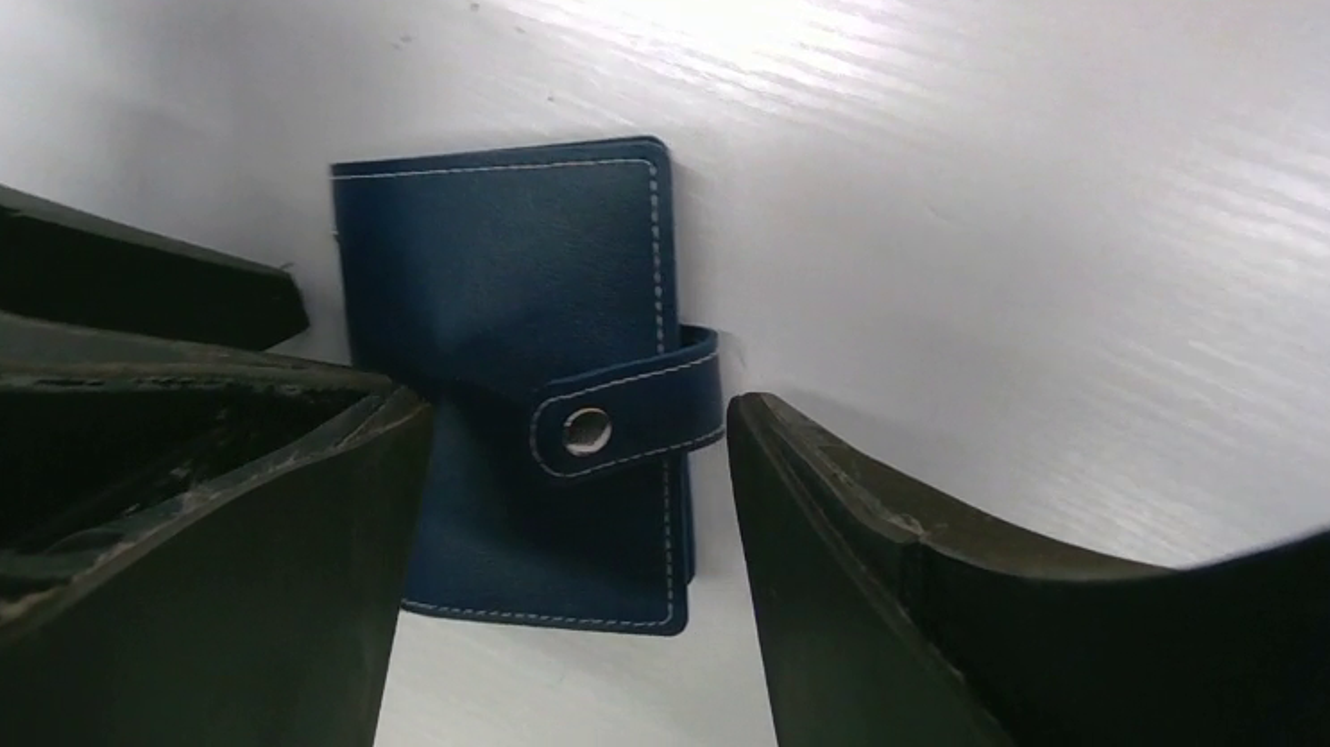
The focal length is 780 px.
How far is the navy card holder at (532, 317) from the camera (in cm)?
17.2
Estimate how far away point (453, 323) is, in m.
0.166
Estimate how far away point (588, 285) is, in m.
0.158
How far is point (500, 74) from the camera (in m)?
0.172
